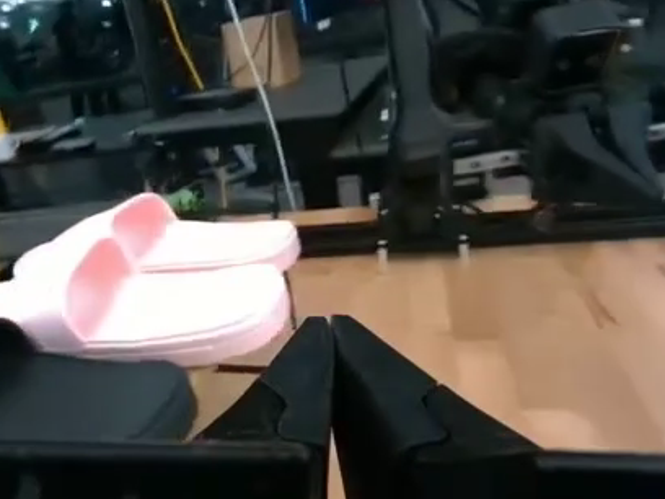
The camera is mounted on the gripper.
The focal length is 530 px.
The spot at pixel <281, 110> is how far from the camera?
1084 millimeters.
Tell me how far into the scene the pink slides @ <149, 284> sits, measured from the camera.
374 millimeters.
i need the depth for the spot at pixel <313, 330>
97 millimeters.
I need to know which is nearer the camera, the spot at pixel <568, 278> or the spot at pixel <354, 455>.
The spot at pixel <354, 455>.
